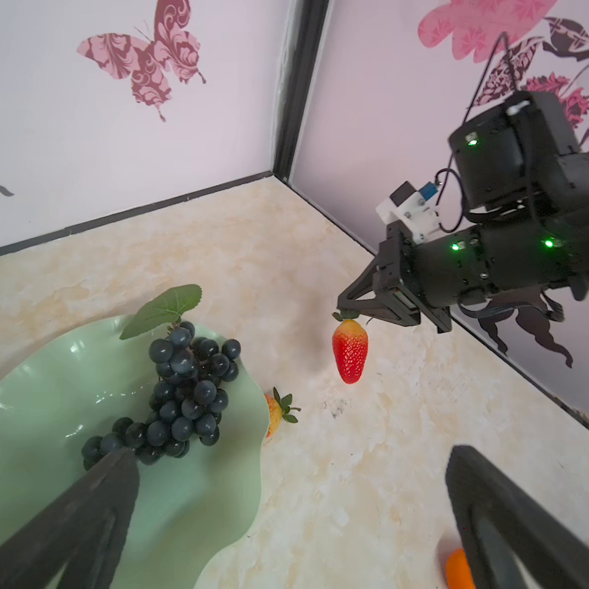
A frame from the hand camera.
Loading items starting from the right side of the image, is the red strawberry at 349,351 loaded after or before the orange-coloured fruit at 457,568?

After

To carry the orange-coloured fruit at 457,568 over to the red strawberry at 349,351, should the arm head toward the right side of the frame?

No

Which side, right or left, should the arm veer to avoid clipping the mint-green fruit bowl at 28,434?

Right

